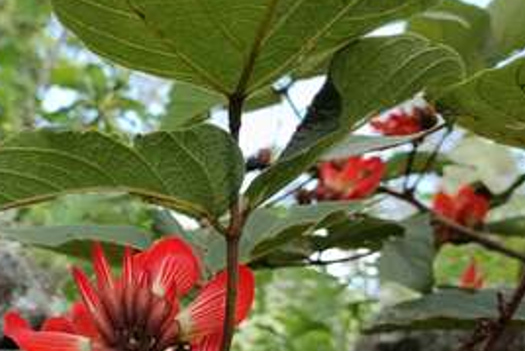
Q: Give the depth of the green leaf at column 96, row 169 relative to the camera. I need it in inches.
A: It's 14.1 in away.
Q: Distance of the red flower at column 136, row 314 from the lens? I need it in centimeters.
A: The red flower at column 136, row 314 sits about 37.5 cm away.
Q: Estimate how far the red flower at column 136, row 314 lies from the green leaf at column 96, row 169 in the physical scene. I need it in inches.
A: roughly 2.1 in
